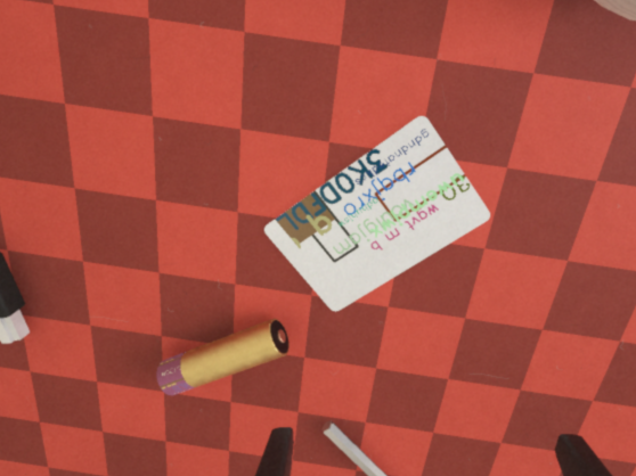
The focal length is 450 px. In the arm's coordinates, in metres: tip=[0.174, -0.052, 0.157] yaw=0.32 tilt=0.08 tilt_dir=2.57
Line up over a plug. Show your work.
Plug: pixel (1, 297)
Going straight down, the gripper lands at: (403, 250)
Gap right in the picture ≈ -0.188 m
Gap up in the picture ≈ -0.028 m
Picture right, in the arm's axes = (cos(yaw), sin(yaw)) = (cos(0.32), sin(0.32)) = (0.949, 0.315)
Picture up, in the arm's axes = (-sin(yaw), cos(yaw)) = (-0.315, 0.949)
Move = gap right * picture right + gap up * picture up = -0.188 * (0.949, 0.315) + (-0.028) * (-0.315, 0.949) = (-0.170, -0.086) m
New position = tip + move = (0.174, -0.052) + (-0.170, -0.086) = (0.004, -0.138) m
Distance to move = sqrt((-0.170)^2 + (-0.086)^2) = 0.191 m
Lined up already (within 0.02 m)? 0.191 >= 0.02, so no
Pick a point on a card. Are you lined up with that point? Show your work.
Card: pixel (378, 215)
Going straight down, the gripper lands at: (403, 250)
Gap right in the picture ≈ -0.011 m
Gap up in the picture ≈ 0.016 m
Picture right, in the arm's axes = (cos(yaw), sin(yaw)) = (cos(0.32), sin(0.32)) = (0.949, 0.315)
Picture up, in the arm's axes = (-sin(yaw), cos(yaw)) = (-0.315, 0.949)
Move = gap right * picture right + gap up * picture up = -0.011 * (0.949, 0.315) + 0.016 * (-0.315, 0.949) = (-0.015, 0.012) m
New position = tip + move = (0.174, -0.052) + (-0.015, 0.012) = (0.159, -0.040) m
Distance to move = sqrt((-0.015)^2 + 0.012^2) = 0.019 m
Lined up (within 0.02 m)? 0.019 < 0.02, so yes
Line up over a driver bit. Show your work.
Driver bit: pixel (358, 457)
Going straight down, the gripper lands at: (403, 250)
Gap right in the picture ≈ -0.017 m
Gap up in the picture ≈ -0.123 m
Picture right, in the arm's axes = (cos(yaw), sin(yaw)) = (cos(0.32), sin(0.32)) = (0.949, 0.315)
Picture up, in the arm's axes = (-sin(yaw), cos(yaw)) = (-0.315, 0.949)
Move = gap right * picture right + gap up * picture up = -0.017 * (0.949, 0.315) + (-0.123) * (-0.315, 0.949) = (0.023, -0.122) m
New position = tip + move = (0.174, -0.052) + (0.023, -0.122) = (0.197, -0.174) m
Distance to move = sqrt(0.023^2 + (-0.122)^2) = 0.124 m
Lined up already (within 0.02 m)? 0.124 >= 0.02, so no
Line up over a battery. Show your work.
Battery: pixel (223, 357)
Going straight down, the gripper lands at: (403, 250)
Gap right in the picture ≈ -0.081 m
Gap up in the picture ≈ -0.051 m
Picture right, in the arm's axes = (cos(yaw), sin(yaw)) = (cos(0.32), sin(0.32)) = (0.949, 0.315)
Picture up, in the arm's axes = (-sin(yaw), cos(yaw)) = (-0.315, 0.949)
Move = gap right * picture right + gap up * picture up = -0.081 * (0.949, 0.315) + (-0.051) * (-0.315, 0.949) = (-0.061, -0.074) m
New position = tip + move = (0.174, -0.052) + (-0.061, -0.074) = (0.113, -0.126) m
Distance to move = sqrt((-0.061)^2 + (-0.074)^2) = 0.096 m
Lined up already (within 0.02 m)? 0.096 >= 0.02, so no
